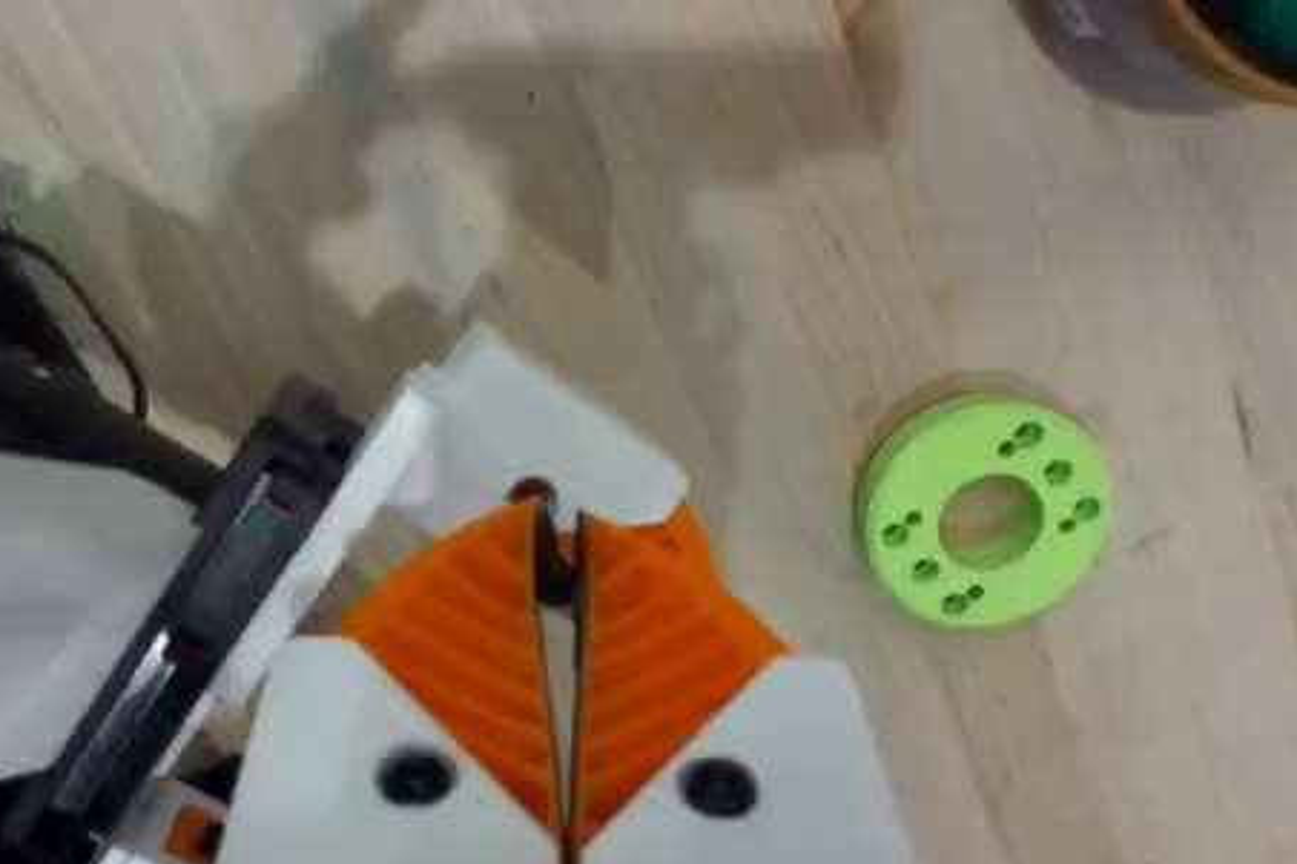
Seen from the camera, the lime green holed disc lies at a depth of 390 mm.
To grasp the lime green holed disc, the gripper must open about 87 mm.
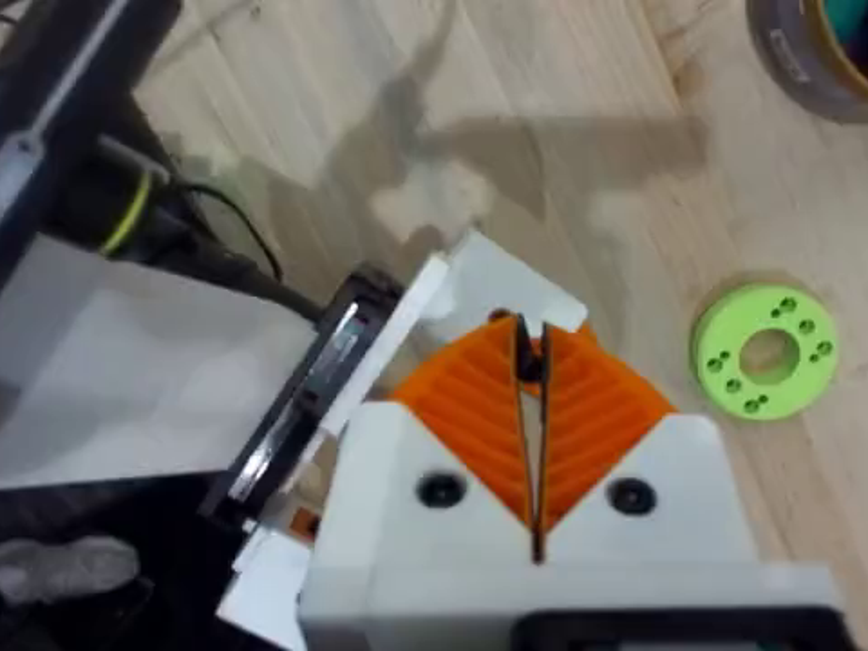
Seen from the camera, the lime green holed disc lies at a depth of 415 mm.
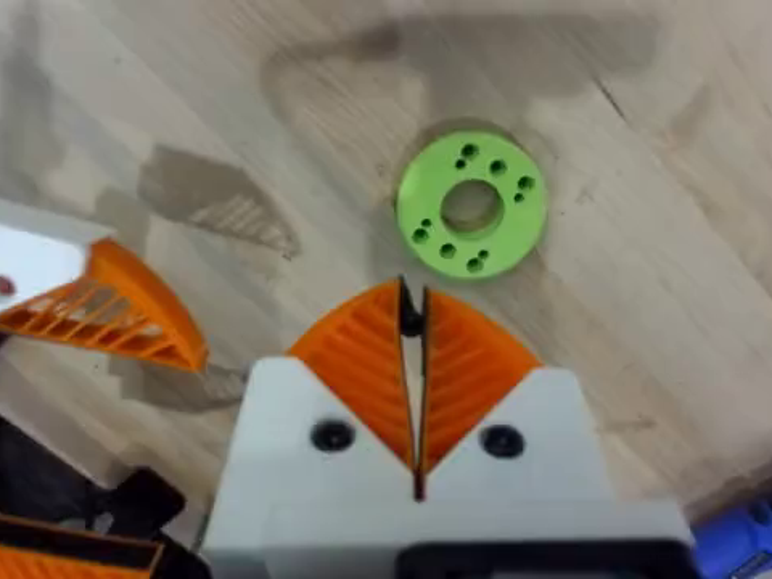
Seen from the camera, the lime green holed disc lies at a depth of 341 mm.
